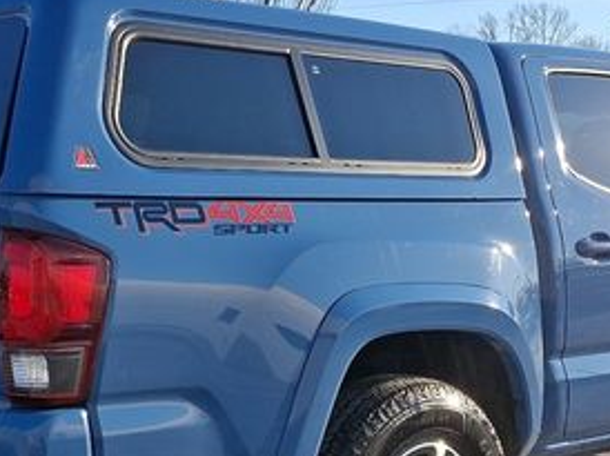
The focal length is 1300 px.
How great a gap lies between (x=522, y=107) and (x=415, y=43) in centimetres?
50

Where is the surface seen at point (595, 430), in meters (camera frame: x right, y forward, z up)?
(1.08, 4.76, -0.75)

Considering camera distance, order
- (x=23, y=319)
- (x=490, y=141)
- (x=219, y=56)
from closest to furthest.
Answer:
(x=23, y=319)
(x=219, y=56)
(x=490, y=141)

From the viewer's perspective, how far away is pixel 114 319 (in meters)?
3.23

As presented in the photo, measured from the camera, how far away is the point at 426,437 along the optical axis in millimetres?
3974

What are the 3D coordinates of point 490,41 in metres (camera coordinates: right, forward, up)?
(0.66, 4.68, 0.66)

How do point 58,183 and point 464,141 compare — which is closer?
point 58,183

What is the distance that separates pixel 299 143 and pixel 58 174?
0.87 m

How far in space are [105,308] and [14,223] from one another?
30cm

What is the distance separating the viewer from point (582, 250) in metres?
4.61

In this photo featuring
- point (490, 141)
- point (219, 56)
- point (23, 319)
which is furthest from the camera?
point (490, 141)

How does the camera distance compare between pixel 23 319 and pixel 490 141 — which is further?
pixel 490 141

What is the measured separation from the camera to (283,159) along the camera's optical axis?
12.4 ft

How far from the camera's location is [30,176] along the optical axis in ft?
10.6

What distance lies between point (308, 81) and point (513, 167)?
0.88 metres

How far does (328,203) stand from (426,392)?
688 mm

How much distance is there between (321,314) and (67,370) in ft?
2.61

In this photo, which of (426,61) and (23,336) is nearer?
(23,336)

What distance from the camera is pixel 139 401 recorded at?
331 centimetres

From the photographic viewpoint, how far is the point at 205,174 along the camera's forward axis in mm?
3503

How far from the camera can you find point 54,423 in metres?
3.17

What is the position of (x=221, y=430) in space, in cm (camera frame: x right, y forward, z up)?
(-22, 347, -54)

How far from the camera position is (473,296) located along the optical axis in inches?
162
